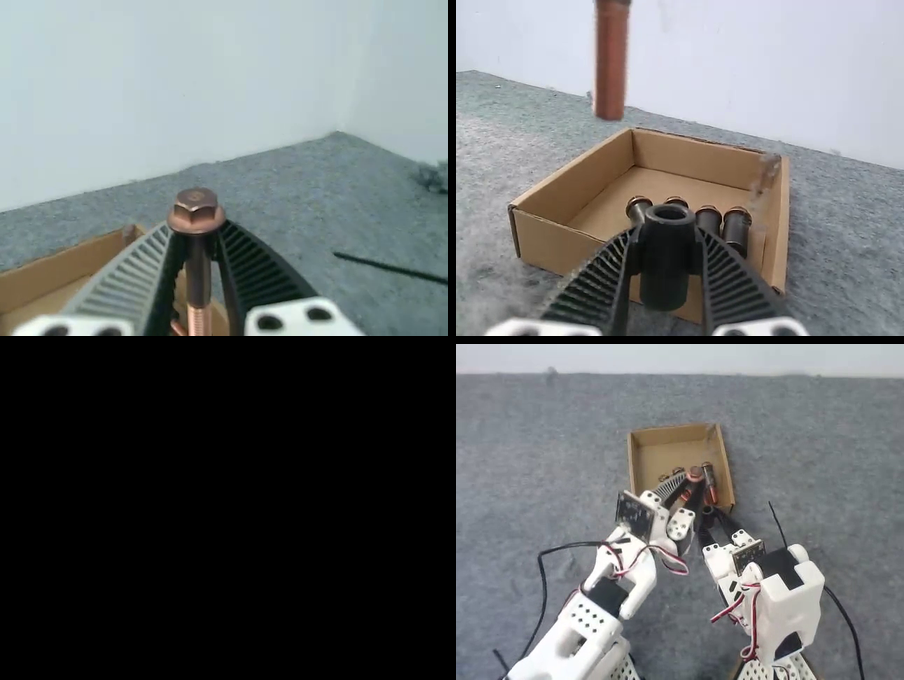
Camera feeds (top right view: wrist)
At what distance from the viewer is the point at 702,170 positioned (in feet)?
1.114

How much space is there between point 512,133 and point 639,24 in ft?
0.799

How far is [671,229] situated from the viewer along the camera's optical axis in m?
0.112

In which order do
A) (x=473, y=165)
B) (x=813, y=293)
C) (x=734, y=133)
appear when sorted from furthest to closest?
(x=734, y=133) > (x=473, y=165) > (x=813, y=293)

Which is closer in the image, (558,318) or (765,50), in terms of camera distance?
(558,318)

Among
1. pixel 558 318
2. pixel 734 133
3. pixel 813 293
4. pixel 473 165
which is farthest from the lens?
pixel 734 133

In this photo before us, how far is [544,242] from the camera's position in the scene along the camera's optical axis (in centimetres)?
20.8

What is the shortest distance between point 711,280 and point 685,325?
116 mm

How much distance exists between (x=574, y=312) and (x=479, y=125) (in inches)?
17.02

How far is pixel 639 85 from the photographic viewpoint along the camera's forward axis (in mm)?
534

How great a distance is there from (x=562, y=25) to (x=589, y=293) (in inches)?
21.63

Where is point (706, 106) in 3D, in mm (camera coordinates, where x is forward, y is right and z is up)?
(499, 31, 99)

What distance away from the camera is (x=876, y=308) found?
0.734 ft

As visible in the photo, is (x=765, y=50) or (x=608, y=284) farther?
(x=765, y=50)

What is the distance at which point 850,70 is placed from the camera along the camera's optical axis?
1.337 ft

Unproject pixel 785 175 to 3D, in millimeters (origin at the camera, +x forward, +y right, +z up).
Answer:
(283, 89, -7)

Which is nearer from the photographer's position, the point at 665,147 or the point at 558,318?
the point at 558,318

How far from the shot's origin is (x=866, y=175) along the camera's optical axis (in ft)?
1.338

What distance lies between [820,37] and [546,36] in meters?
0.444

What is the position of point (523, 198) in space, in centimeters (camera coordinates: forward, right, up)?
(21.3, -11.0, -2.0)

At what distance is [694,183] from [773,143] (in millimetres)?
184

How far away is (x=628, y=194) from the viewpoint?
31.0 cm

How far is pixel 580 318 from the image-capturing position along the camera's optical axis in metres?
0.078
